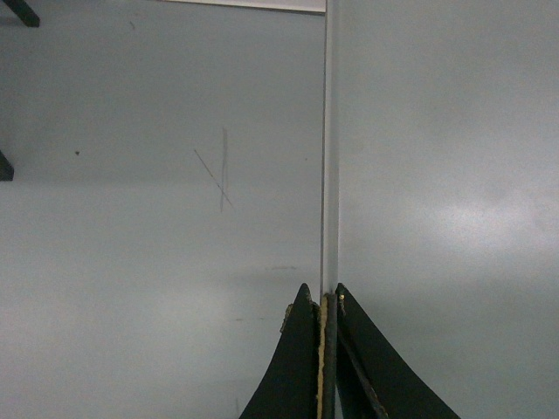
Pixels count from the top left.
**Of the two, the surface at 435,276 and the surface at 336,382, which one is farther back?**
The surface at 435,276.

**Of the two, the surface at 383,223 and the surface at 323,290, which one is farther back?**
The surface at 383,223.

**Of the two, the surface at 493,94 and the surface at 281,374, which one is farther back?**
The surface at 493,94.

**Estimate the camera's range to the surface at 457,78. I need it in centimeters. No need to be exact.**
13cm.

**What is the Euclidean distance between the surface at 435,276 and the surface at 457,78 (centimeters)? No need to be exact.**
7cm.

